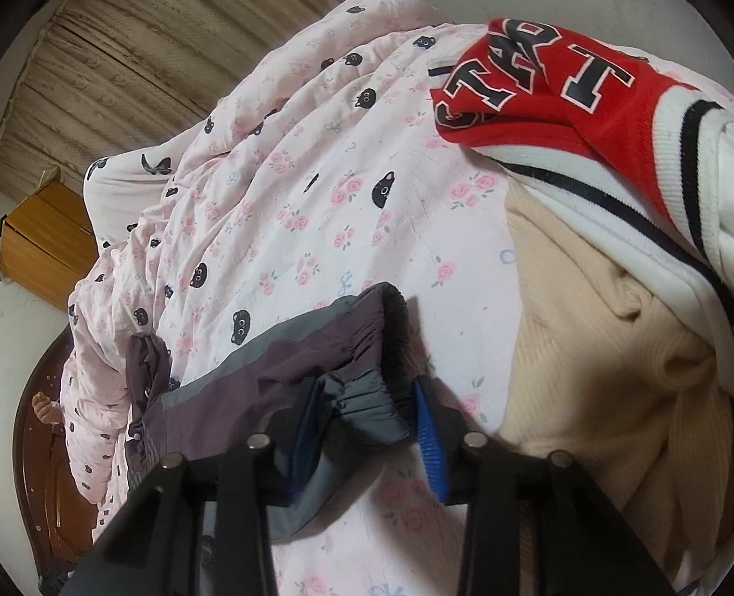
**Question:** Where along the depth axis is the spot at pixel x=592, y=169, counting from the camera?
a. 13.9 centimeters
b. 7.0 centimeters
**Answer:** b.

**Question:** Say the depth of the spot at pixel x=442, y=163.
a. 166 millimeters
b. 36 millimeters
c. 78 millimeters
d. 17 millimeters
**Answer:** a.

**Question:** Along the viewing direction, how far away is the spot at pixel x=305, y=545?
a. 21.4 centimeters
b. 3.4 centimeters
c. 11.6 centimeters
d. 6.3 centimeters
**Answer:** c.

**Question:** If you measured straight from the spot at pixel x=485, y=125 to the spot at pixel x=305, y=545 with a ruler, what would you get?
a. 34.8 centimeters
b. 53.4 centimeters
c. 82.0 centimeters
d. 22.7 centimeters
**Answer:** d.

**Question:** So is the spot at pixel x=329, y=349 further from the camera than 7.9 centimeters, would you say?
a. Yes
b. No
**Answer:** a.

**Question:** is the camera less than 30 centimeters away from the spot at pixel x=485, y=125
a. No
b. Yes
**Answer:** b.

